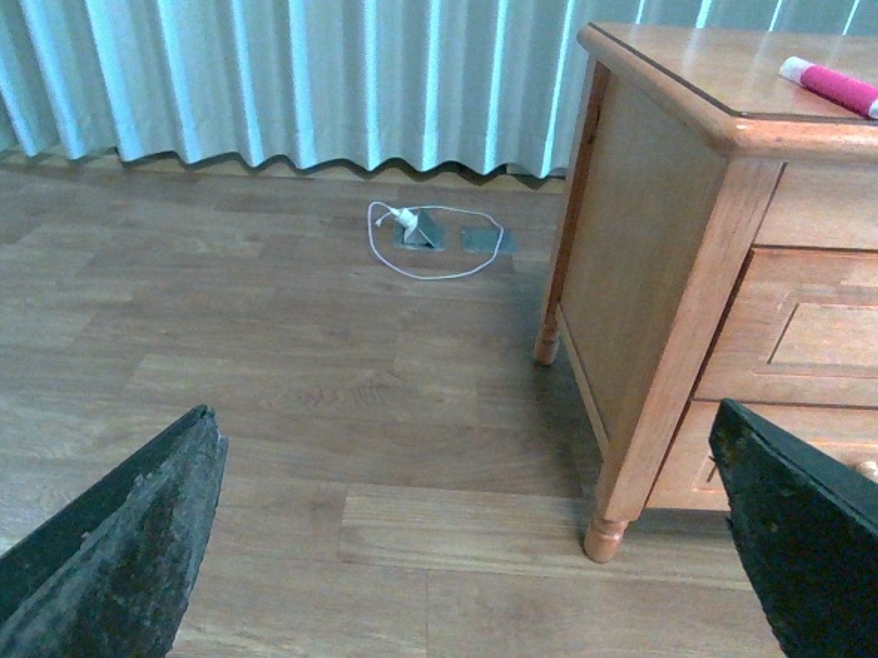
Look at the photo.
If the hand keeps moving straight where it points, how far until the fingertips are level with the pink marker at (846, 92)?
(A) 34.0 cm
(B) 20.1 cm
(A) 34.0 cm
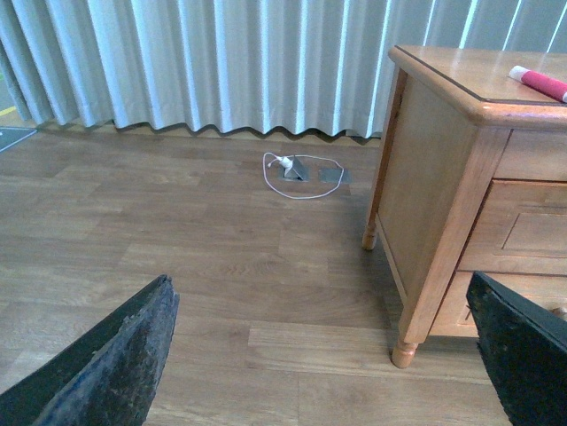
If the hand keeps moving straight where it points, how far until the fingertips are level with the drawer at (534, 155)?
(A) 31.4 cm
(B) 21.1 cm
(A) 31.4 cm
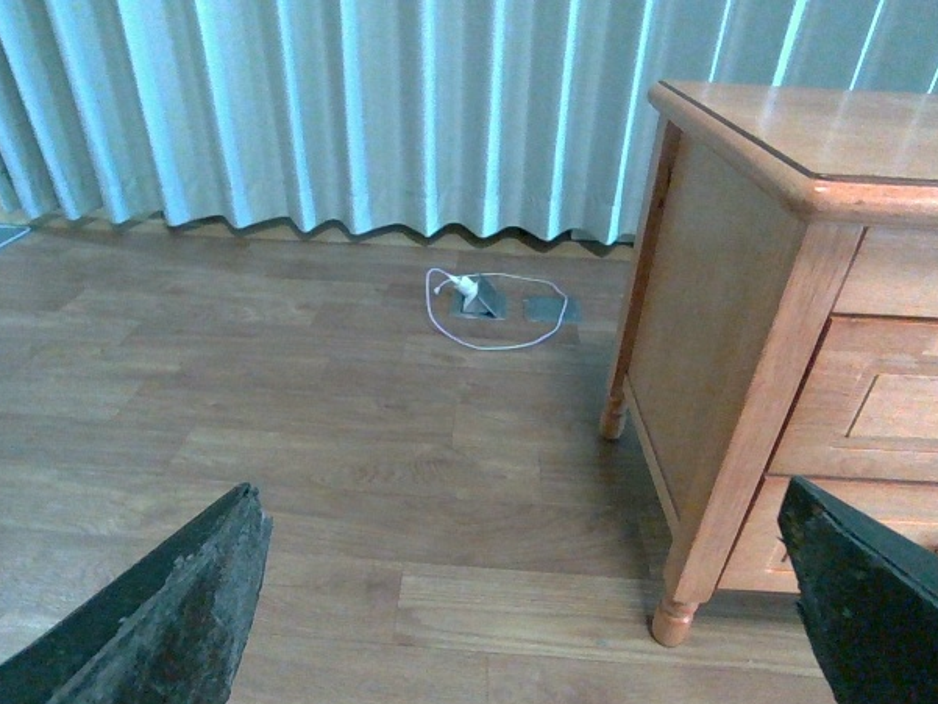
If the hand keeps moving straight where it points, how far until the fingertips are level with the drawer at (901, 277)?
(A) 64.9 cm
(B) 31.6 cm
(B) 31.6 cm
